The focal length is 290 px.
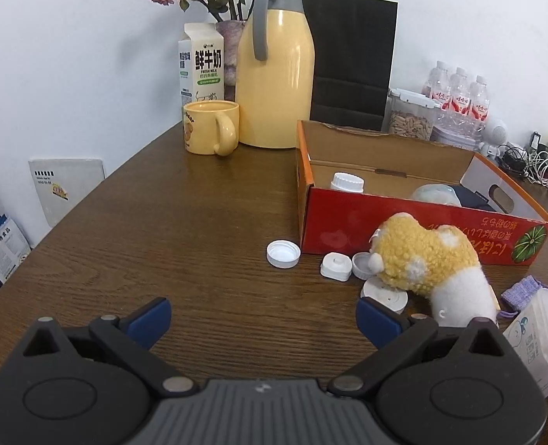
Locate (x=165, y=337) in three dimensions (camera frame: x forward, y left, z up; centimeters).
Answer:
(18.6, 7.7, -8.2)

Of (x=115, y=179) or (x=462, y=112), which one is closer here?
(x=115, y=179)

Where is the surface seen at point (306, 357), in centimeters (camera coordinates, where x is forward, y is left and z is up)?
(18.2, -2.3, -9.2)

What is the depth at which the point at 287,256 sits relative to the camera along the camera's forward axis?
0.255m

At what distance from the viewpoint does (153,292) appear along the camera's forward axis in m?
0.219

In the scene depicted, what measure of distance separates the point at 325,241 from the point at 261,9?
34.4 cm

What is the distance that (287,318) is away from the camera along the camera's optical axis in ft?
0.689

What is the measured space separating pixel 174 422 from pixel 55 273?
0.261 meters

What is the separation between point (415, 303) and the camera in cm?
22.4

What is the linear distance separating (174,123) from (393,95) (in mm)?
572

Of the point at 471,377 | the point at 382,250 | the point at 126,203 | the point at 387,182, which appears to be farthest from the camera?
the point at 387,182

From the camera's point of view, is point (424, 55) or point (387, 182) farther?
point (424, 55)

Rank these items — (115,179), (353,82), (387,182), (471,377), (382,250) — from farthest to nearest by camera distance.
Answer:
1. (353,82)
2. (387,182)
3. (115,179)
4. (382,250)
5. (471,377)

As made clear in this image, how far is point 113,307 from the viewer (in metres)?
0.201

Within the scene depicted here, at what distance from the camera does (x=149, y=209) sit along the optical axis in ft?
1.051

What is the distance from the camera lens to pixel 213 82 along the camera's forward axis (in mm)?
530

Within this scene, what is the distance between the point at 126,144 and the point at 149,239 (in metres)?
0.666

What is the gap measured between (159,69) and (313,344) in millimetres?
767

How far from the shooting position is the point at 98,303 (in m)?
0.200

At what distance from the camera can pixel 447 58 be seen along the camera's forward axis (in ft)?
1.852

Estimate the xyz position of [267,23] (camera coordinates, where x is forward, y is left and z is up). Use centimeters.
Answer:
(38.8, 0.7, 32.0)

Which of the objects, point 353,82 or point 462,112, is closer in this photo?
point 353,82

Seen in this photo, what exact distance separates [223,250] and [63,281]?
6.25 inches
